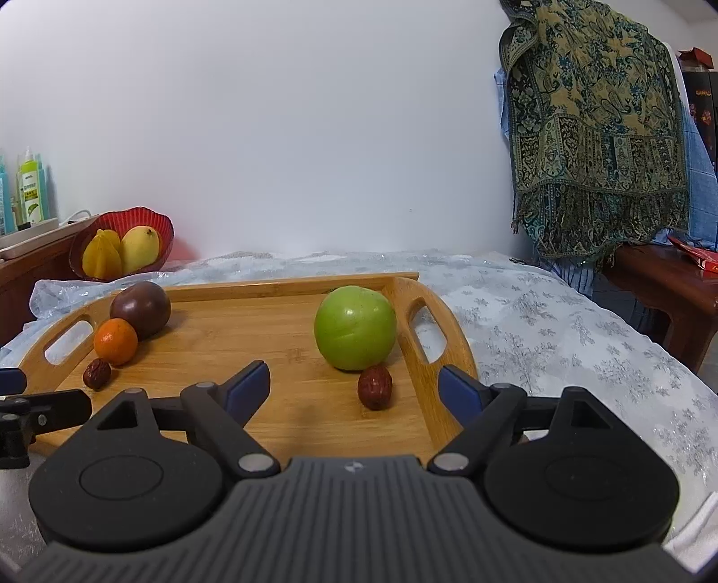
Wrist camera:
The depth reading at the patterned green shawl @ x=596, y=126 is 516 mm.
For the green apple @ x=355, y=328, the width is 58 mm.
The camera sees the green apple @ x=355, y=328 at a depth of 215 mm.
